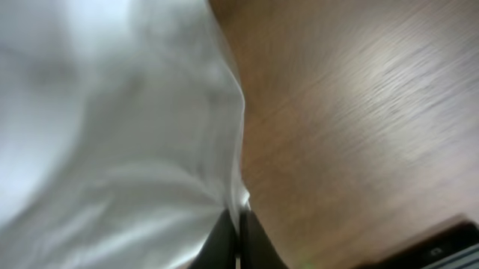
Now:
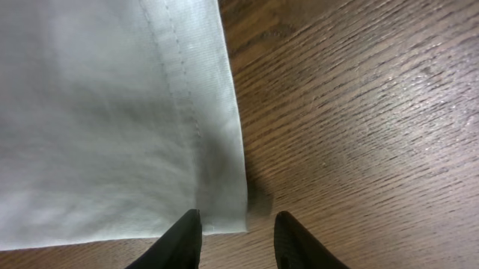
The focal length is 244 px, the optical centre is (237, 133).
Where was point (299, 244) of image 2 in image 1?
on the gripper
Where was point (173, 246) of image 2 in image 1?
on the gripper
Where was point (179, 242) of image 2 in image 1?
on the gripper
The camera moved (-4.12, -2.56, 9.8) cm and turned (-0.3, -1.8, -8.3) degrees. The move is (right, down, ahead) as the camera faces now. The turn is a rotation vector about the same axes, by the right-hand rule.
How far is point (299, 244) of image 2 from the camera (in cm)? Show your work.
In image 1: it moves with the camera, so can't triangulate
Estimated depth ≈ 6.5 cm
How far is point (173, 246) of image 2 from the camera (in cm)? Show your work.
In image 1: it moves with the camera, so can't triangulate
Estimated depth ≈ 6.3 cm
